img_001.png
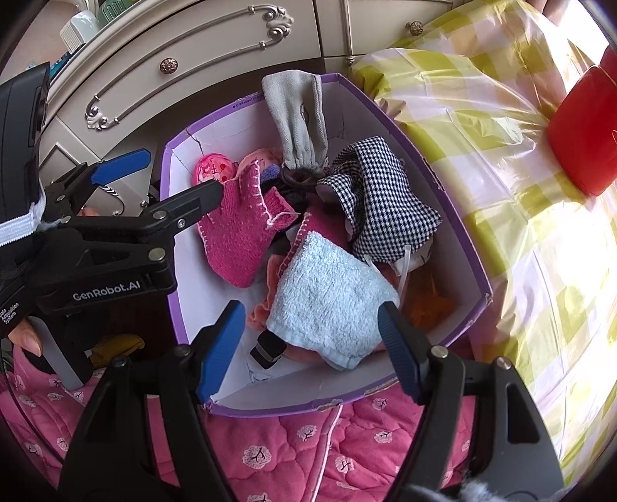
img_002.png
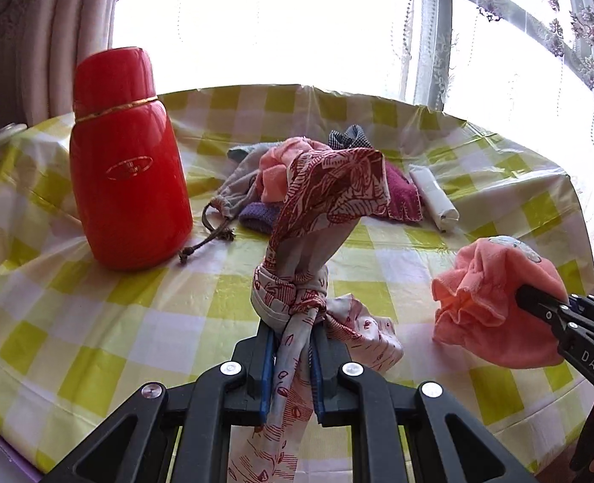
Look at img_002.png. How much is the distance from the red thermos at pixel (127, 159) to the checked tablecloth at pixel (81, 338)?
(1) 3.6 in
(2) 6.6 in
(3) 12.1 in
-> 2
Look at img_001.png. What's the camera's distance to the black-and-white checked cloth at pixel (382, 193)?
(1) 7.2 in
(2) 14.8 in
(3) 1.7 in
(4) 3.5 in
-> 1
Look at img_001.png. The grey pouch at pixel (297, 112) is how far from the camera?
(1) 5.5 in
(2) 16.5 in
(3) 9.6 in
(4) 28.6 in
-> 3
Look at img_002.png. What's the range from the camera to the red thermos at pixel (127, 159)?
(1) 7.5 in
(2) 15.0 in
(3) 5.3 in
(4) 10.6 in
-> 1
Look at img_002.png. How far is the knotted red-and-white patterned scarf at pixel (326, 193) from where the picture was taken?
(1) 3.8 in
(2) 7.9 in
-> 1
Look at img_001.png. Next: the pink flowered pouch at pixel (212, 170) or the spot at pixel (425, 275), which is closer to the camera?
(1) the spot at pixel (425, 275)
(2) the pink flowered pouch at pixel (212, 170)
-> 1
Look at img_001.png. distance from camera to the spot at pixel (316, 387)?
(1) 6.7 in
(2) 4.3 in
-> 1
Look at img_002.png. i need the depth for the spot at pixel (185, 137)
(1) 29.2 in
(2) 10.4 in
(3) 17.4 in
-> 3
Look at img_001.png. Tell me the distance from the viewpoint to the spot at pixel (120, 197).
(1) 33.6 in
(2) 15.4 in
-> 2
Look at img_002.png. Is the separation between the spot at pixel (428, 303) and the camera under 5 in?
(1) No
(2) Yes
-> 1
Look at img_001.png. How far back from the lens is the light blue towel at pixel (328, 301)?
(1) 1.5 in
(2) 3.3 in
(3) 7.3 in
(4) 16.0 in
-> 3
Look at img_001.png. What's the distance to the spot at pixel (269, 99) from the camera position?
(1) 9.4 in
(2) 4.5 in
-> 1
